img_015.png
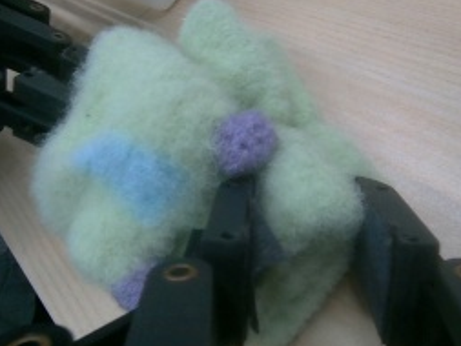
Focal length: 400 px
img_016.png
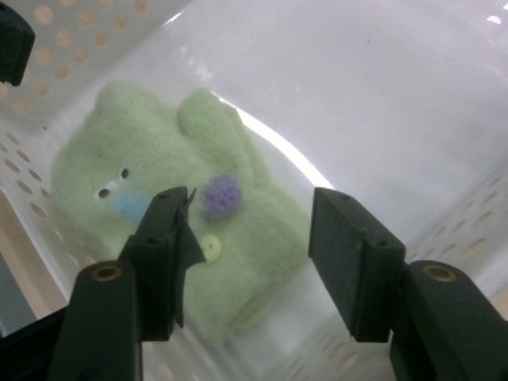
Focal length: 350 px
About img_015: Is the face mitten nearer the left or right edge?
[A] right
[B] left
[B]
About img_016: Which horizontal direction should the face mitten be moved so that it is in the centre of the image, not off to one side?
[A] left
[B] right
[B]
